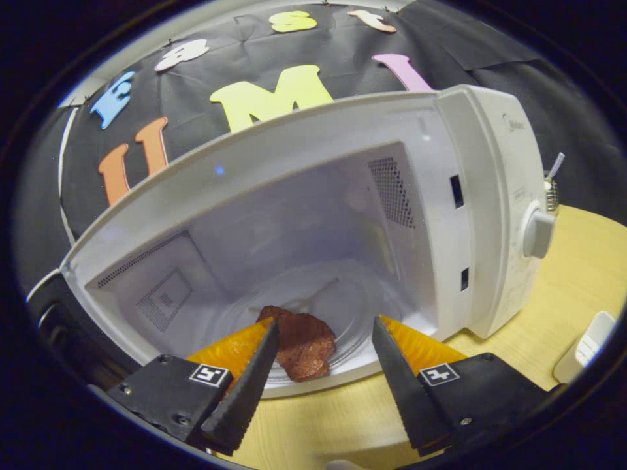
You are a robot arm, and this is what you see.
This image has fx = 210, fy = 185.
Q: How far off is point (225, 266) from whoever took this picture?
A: 16.5 inches
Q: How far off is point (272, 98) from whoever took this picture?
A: 19.7 inches
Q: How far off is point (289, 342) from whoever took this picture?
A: 8.1 inches
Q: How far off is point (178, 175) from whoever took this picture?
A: 3.2 inches
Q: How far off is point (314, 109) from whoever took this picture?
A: 3.2 inches
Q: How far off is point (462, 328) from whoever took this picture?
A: 7.0 inches
